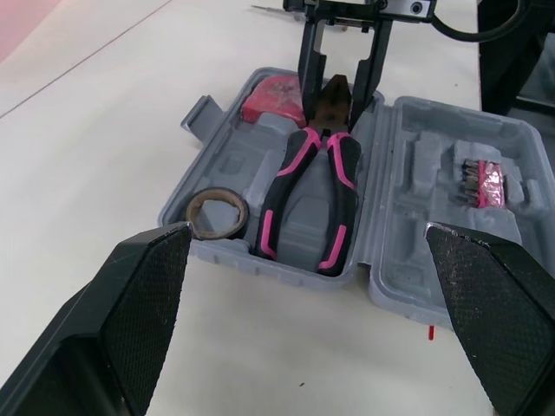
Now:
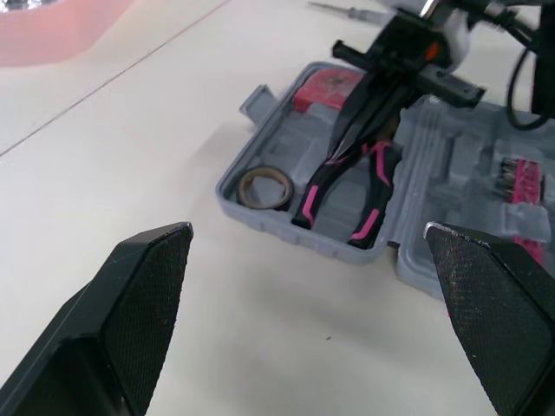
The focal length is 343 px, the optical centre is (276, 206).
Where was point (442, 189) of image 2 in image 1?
[408, 198]
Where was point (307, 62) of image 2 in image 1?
[253, 70]
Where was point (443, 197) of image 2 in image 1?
[410, 206]
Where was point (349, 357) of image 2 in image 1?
[327, 406]
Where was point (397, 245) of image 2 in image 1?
[368, 267]
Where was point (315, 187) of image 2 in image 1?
[271, 206]
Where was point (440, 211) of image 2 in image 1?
[409, 221]
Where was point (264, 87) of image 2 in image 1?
[208, 99]
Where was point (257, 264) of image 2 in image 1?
[213, 305]
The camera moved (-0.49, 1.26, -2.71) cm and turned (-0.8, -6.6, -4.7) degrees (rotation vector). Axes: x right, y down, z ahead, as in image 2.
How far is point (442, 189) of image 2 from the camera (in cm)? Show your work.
Same point in image 1: (408, 198)
Lens distortion: small
With the camera's turn undone = (408, 198) rotated by (0.8, 6.6, 4.7) degrees = (456, 206)
Shift in y = 206 - 189 = 17 px
Pixels from centre = 206 - 206 = 0 px
Depth = (focal length × move down - pixels from centre × move ahead) / shift = (343 × 1.26 - 0 × (-2.71)) / 17 = (432.18 - 0) / 17 = 432.18 / 17 = 25.4 cm
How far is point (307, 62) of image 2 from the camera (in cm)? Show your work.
Same point in image 1: (253, 70)
Lens distortion: small
With the camera's turn undone = (253, 70) rotated by (0.8, 6.6, 4.7) degrees = (304, 65)
Shift in x = 304 - 307 = -3 px, too small to triangulate
Estimated depth ≈ 37.9 cm
